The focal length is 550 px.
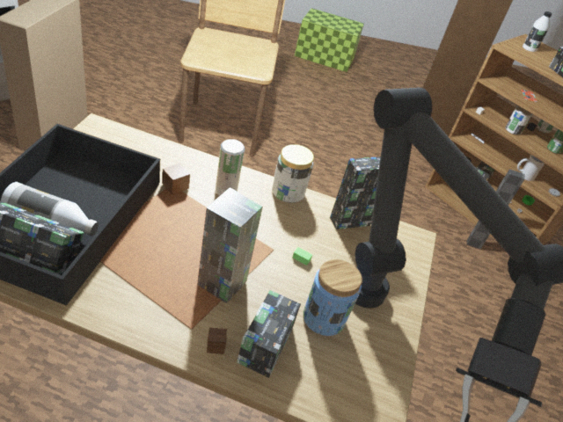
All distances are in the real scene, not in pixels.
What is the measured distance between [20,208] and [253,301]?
491 mm

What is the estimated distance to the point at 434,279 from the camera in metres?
2.469

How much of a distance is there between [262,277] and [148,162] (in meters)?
0.370

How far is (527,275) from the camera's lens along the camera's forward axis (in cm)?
90.2

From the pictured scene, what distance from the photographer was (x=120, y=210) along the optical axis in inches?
42.24

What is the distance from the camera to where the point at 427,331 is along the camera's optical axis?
7.382ft

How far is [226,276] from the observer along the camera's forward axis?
99.5cm

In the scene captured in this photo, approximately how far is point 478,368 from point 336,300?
24.4cm

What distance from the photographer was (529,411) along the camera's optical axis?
2.068 m

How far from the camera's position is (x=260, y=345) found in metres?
0.903

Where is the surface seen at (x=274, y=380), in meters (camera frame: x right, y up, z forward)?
(-0.013, -0.292, 0.946)

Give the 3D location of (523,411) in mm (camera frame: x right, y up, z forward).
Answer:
(358, -298, 835)

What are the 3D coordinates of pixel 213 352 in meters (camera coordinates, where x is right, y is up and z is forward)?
(-0.120, -0.249, 0.959)

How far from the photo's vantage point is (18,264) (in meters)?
0.936

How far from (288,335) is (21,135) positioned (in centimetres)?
205.2

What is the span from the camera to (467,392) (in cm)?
87.3

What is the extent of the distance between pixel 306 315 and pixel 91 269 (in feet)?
1.370

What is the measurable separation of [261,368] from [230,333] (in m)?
0.095

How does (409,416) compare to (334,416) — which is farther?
(409,416)
